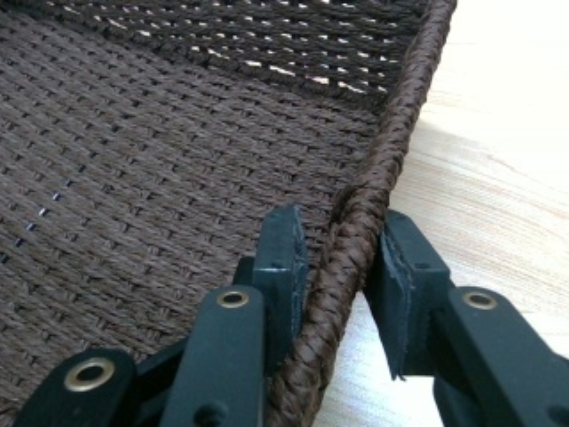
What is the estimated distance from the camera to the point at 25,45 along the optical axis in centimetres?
28.9

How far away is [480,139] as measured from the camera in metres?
0.25

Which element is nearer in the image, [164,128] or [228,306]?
[228,306]

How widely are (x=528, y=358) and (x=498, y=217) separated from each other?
18.7 centimetres

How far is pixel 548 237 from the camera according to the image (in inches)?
8.19

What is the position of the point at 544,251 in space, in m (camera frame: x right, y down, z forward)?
(0.143, 0.021, 0.204)

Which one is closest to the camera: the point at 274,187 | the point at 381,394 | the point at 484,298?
the point at 484,298

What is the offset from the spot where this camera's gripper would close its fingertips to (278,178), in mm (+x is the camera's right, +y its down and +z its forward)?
(-17, -26, 107)

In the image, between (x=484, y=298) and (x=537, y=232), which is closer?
(x=484, y=298)

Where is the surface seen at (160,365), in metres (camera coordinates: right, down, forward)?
(-0.020, 0.025, 0.064)

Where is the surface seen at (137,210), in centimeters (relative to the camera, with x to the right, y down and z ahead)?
(-8.0, -0.1, 21.5)

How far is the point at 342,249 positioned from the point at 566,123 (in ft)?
0.82

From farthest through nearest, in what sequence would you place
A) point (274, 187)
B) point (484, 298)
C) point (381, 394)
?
point (274, 187)
point (381, 394)
point (484, 298)

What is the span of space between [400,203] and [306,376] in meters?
0.17

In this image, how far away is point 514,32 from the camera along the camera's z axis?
0.30 meters

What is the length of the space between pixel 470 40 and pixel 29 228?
1.087 feet

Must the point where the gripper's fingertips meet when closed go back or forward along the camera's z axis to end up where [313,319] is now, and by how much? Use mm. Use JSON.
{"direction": "back", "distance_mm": 33}

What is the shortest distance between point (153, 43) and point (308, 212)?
0.18m

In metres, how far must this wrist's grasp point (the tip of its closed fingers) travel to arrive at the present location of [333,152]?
0.12

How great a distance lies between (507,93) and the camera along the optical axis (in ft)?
0.88

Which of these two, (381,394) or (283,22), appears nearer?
(381,394)

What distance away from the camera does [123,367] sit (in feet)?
0.19

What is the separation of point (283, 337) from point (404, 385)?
127 mm

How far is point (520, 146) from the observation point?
24.2 cm

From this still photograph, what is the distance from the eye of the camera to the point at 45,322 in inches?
7.28

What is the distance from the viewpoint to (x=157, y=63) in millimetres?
274

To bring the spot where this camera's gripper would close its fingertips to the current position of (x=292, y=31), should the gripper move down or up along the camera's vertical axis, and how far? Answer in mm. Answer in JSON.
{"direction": "up", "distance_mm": 119}
